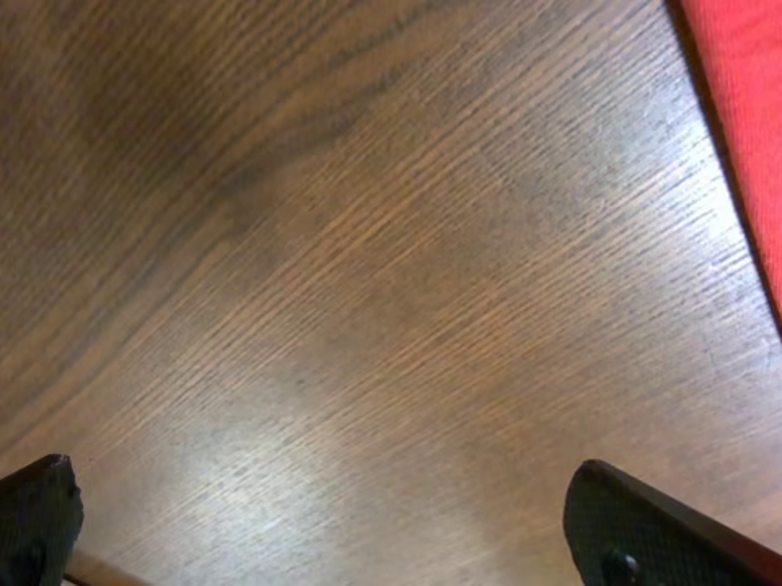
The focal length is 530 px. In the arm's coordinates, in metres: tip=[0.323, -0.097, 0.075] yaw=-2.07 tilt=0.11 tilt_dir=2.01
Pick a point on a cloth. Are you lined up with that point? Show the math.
Cloth: at (771, 41)
Going straight down, the gripper lands at: (341, 268)
Error right in the picture ≈ 0.101 m
Error up in the picture ≈ 0.068 m
Picture right, in the arm's axes = (cos(yaw), sin(yaw)) = (cos(-2.07), sin(-2.07)) = (-0.479, -0.878)
Picture up, in the arm's axes = (-sin(yaw), cos(yaw)) = (0.878, -0.479)
Move = error right × picture right + error up × picture up = 0.101 × (-0.479, -0.878) + 0.068 × (0.878, -0.479) = (0.011, -0.121) m
Target = tip + move = (0.323, -0.097) + (0.011, -0.121) = (0.334, -0.218) m
Distance to move = √(0.011² + (-0.121)²) = 0.121 m
Lined up (within 0.02 m)? 0.121 ≥ 0.02, so no
